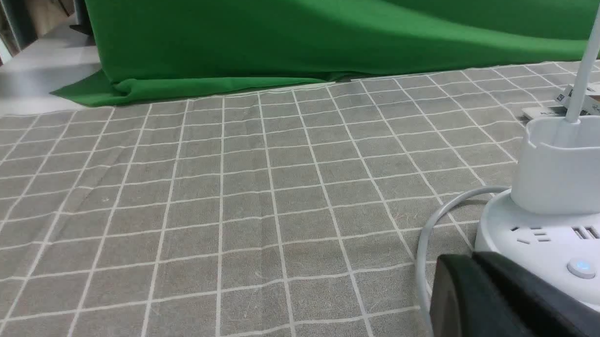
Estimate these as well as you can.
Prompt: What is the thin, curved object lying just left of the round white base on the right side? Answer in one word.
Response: Cable

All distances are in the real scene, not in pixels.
Prompt: How far is the point at 117,300 from the point at 387,307? Round it.
Response: About 0.19 m apart.

Prompt: checking depth order, the point at 117,300 or the point at 233,80 nearer the camera?
Response: That's the point at 117,300.

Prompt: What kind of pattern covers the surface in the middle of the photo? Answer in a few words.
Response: A grid of pale lines

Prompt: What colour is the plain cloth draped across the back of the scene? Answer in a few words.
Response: Green

